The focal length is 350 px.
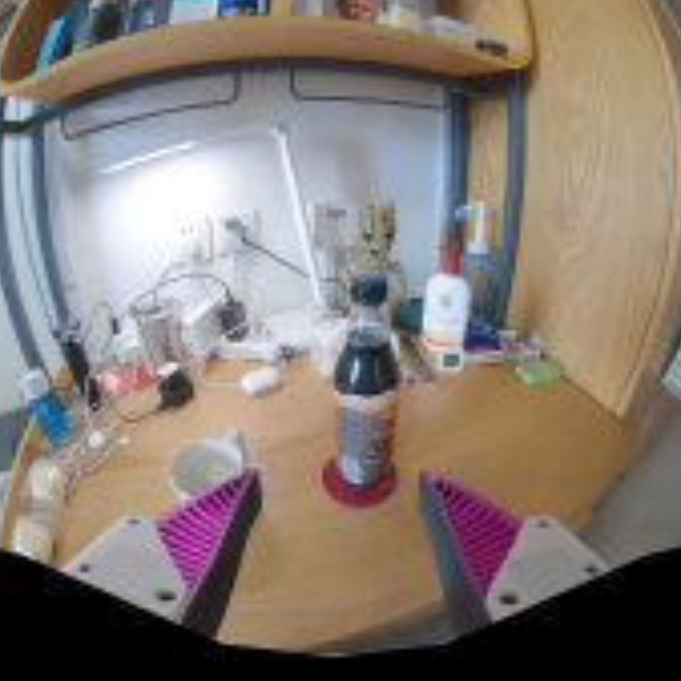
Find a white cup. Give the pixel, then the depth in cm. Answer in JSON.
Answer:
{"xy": [207, 473], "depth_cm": 37.0}

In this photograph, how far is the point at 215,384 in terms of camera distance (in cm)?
55.5

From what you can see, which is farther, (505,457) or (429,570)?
(505,457)

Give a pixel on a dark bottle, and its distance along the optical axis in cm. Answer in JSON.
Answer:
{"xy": [364, 388], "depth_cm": 30.4}

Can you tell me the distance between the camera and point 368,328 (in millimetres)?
295

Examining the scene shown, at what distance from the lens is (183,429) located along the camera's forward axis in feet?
1.526

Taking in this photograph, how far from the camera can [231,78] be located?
0.479m

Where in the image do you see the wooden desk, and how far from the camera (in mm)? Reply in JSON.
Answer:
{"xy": [336, 574], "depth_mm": 286}

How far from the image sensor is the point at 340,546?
0.316 metres

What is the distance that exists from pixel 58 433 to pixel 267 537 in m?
0.362

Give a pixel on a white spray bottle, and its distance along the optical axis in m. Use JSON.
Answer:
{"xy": [449, 300], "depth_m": 0.567}

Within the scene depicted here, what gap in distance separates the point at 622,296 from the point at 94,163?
92.4cm

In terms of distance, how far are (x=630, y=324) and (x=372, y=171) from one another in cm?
56.6

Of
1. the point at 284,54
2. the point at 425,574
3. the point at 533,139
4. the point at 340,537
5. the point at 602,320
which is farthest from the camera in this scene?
the point at 533,139

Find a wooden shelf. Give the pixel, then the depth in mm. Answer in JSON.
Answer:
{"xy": [267, 42], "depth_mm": 328}

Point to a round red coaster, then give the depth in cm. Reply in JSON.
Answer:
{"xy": [364, 489], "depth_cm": 37.6}

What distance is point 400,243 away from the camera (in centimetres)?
76.7

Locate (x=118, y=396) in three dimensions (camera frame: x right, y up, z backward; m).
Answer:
(-0.386, -0.099, -0.520)

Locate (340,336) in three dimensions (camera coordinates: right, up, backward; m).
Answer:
(0.000, 0.006, -0.556)

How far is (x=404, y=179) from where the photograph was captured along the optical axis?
696 mm

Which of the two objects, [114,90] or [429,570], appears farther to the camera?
[114,90]

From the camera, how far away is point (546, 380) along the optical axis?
0.520m

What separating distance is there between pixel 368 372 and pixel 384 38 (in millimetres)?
434
